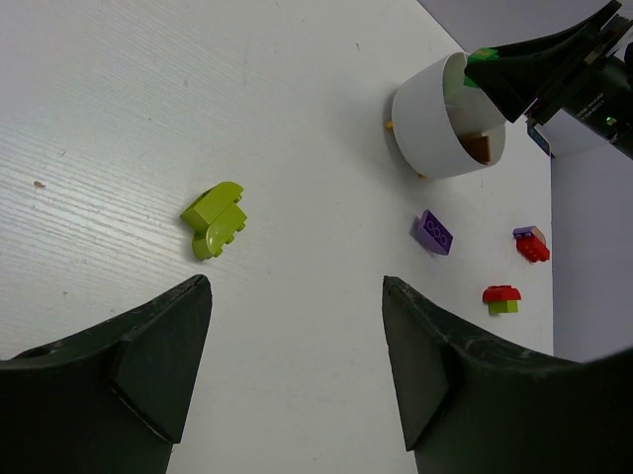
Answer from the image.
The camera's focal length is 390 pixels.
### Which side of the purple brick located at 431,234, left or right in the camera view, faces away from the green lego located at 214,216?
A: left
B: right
B

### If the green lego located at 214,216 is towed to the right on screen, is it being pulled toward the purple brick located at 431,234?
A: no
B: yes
B

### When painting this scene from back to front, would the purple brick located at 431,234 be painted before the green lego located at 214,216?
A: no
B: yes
B

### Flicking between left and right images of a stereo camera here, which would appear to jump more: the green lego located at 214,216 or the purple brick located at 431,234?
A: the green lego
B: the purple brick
A

